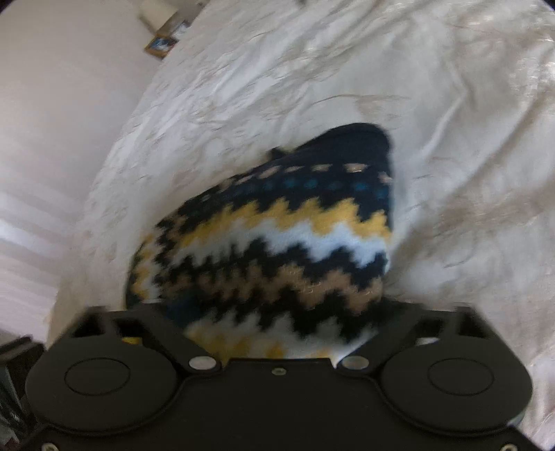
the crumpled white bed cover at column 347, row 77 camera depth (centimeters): 17
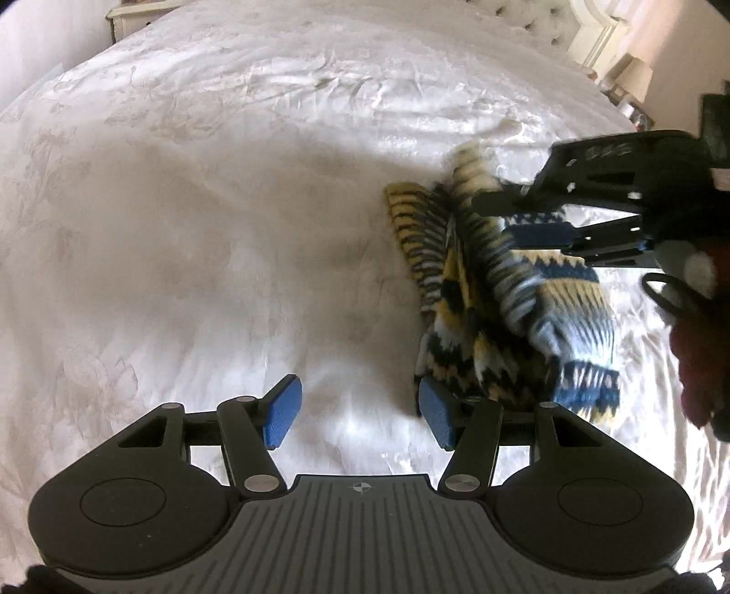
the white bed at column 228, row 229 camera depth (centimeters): 23
